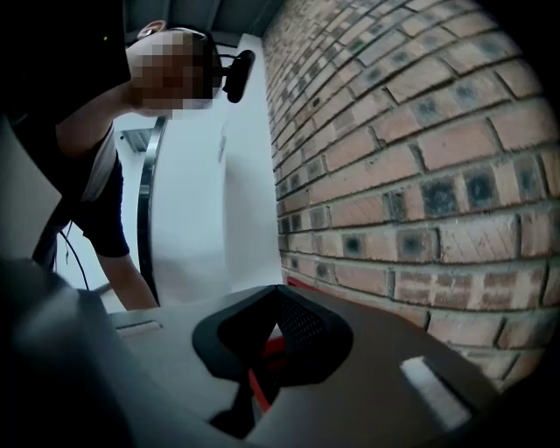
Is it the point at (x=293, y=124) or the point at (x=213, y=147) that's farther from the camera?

the point at (x=213, y=147)

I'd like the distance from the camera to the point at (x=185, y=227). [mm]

463 mm

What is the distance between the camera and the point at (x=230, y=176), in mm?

440 mm

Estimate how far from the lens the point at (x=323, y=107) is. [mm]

256 mm

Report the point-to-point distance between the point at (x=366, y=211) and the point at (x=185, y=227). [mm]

590 mm

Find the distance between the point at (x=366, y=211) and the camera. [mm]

201 mm

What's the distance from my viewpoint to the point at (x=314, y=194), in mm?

310 mm

